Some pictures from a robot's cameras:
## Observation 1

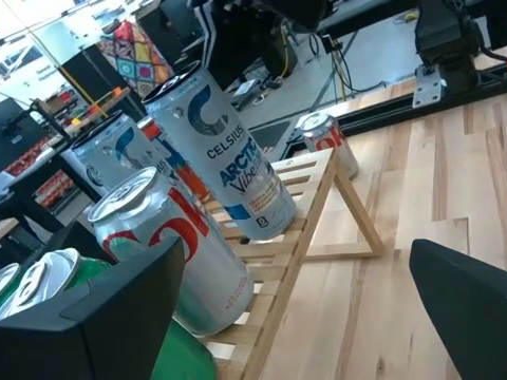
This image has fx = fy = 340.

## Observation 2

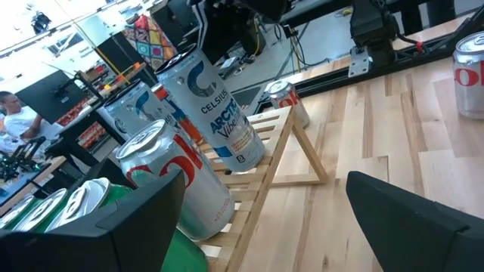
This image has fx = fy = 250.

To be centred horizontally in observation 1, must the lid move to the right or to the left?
right
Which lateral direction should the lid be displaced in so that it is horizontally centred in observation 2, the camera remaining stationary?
right
